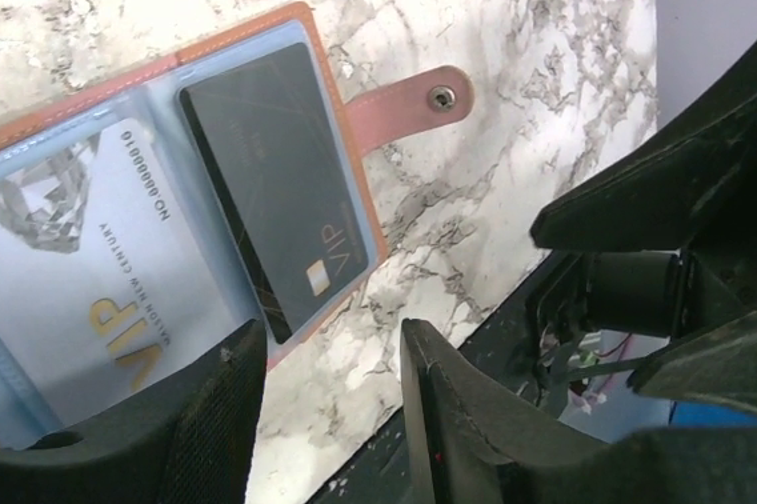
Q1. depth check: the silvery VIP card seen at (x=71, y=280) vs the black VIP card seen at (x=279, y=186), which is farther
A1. The black VIP card

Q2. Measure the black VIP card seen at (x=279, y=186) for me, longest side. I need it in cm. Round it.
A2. 8 cm

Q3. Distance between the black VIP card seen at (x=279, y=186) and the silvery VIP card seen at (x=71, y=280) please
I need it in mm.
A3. 70 mm

